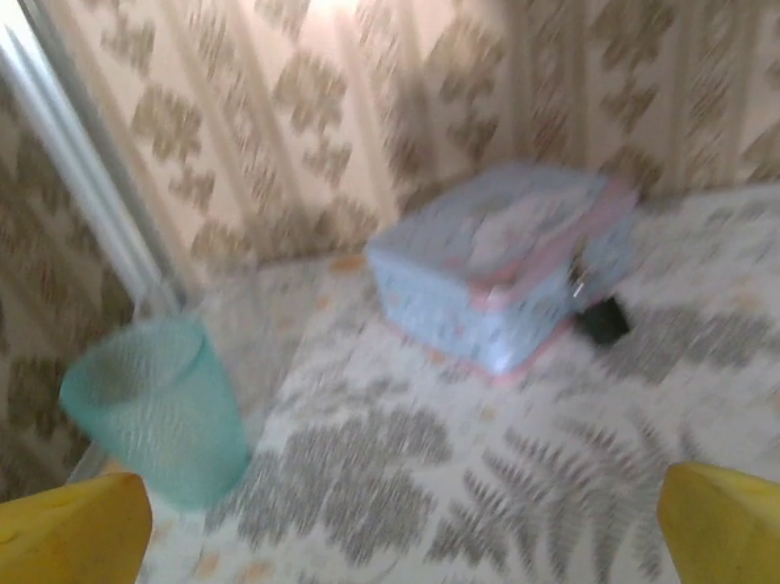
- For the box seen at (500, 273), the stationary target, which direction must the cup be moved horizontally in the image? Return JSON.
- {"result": "right"}
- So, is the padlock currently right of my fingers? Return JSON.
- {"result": true}
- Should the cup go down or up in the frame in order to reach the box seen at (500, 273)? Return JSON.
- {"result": "up"}
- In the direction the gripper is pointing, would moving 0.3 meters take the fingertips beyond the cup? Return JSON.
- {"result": true}
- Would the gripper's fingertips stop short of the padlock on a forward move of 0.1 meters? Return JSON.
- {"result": true}
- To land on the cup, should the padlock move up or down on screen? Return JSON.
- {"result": "down"}
